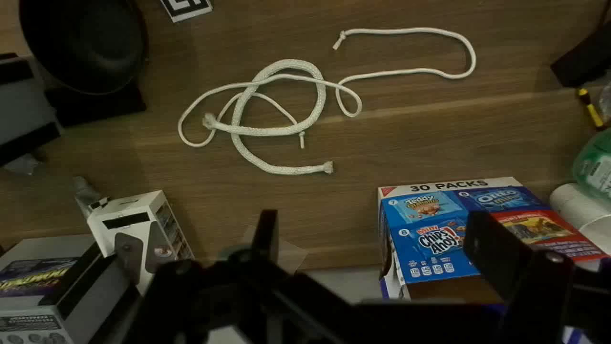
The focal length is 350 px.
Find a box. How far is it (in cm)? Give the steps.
Pixel: (132, 222)
Edge pixels: (107, 256), (177, 221)
Span in pixels = sqrt((177 - 107)^2 + (256 - 221)^2) = 78 px
Physical span: about 14.2 cm
Depth = focal length * physical span / span in pixels = 350 * 14.2 / 78 = 63.7 cm
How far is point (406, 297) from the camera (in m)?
0.502
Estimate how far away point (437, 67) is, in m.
0.544
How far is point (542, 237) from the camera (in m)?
0.456
